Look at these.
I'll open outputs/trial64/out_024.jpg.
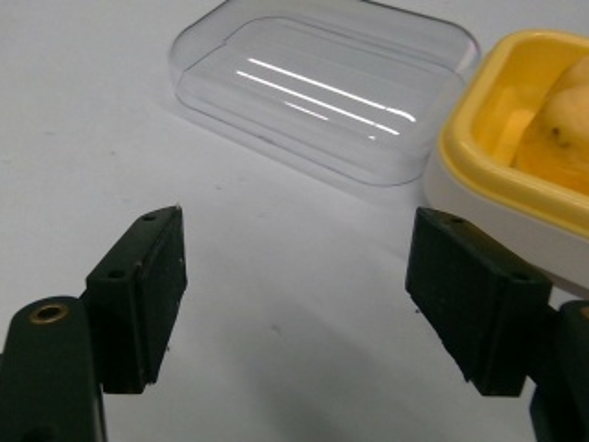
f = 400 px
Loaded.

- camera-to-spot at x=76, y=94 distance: 19.5 centimeters
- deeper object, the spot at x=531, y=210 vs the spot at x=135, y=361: The spot at x=531, y=210
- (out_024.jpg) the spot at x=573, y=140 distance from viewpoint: 12.4 centimeters
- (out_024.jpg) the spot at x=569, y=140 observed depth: 12.5 centimeters
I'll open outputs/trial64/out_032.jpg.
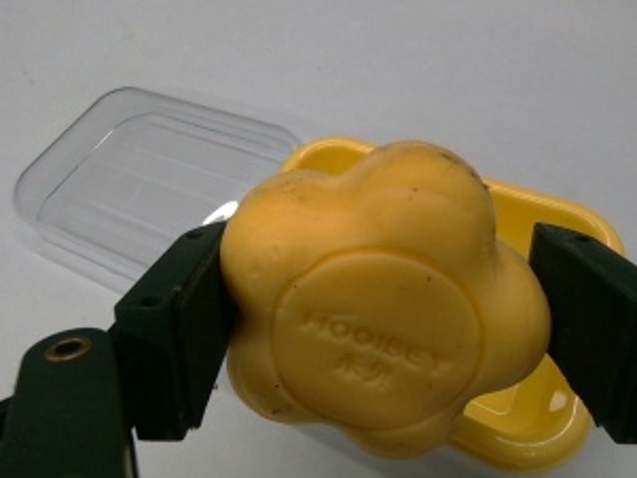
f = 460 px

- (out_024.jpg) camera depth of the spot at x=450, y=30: 23.2 centimeters
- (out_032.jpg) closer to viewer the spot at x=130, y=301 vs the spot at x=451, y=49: The spot at x=130, y=301
